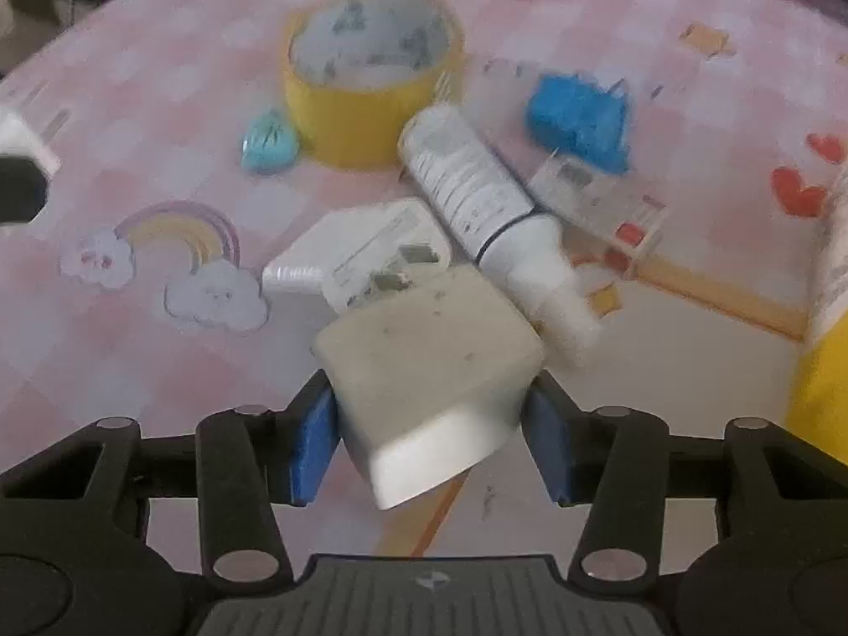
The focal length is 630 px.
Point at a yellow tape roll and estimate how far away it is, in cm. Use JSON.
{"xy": [368, 61], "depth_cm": 32.0}
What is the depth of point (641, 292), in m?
0.228
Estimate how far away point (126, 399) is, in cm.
20.2
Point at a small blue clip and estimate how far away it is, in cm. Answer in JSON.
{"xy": [577, 117], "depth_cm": 26.4}
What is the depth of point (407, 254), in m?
0.200
